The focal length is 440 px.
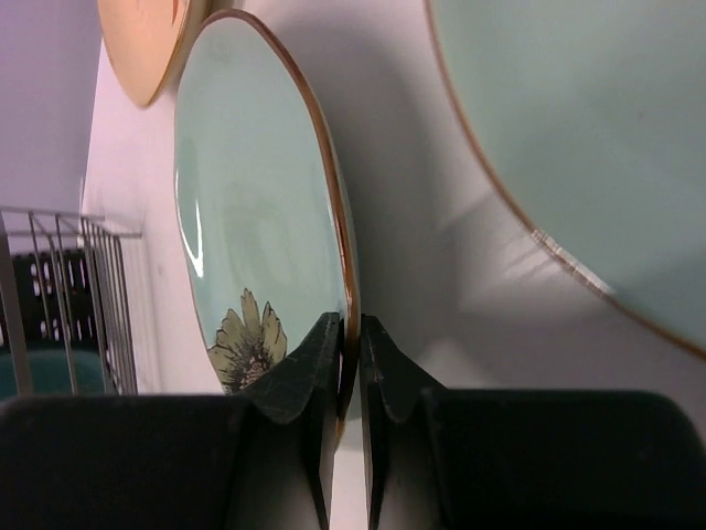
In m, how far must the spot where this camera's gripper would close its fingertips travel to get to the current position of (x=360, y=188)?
0.053

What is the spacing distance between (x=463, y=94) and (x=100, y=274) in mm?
622

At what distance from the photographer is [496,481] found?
30mm

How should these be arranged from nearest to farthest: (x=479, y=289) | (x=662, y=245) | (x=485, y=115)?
(x=662, y=245) < (x=485, y=115) < (x=479, y=289)

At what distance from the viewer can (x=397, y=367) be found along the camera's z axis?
9.5 cm

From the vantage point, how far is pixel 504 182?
9.9 cm

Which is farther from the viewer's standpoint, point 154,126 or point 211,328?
point 154,126

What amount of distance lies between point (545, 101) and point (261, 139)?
5.43 inches

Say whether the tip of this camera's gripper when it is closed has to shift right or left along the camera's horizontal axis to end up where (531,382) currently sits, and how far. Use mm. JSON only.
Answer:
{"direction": "right", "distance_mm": 52}

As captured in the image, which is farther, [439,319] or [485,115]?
[439,319]

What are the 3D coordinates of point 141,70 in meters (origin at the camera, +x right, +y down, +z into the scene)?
(-0.150, -0.140, 0.312)

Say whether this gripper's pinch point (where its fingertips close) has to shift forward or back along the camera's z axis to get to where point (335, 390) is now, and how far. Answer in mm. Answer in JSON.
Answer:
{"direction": "back", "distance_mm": 34}

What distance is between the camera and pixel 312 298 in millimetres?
194

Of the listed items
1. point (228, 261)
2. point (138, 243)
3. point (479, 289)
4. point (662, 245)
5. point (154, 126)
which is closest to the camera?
point (662, 245)

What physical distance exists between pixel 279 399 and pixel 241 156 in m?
0.168

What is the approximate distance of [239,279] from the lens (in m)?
0.240

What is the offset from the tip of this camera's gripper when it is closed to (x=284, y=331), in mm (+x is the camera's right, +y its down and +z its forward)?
(-32, 13, 64)

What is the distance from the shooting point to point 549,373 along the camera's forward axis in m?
0.118

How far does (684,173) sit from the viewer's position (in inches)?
3.16

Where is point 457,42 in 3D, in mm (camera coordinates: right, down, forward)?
(26, -54, 106)

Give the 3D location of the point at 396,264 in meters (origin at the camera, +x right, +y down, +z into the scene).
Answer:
(0.017, 0.000, 0.158)

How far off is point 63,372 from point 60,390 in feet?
0.072

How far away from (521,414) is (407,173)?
12.3 centimetres

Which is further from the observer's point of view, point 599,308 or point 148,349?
point 148,349

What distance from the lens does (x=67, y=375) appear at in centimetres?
52.8

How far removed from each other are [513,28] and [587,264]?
0.057 metres

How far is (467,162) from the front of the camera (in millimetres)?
129
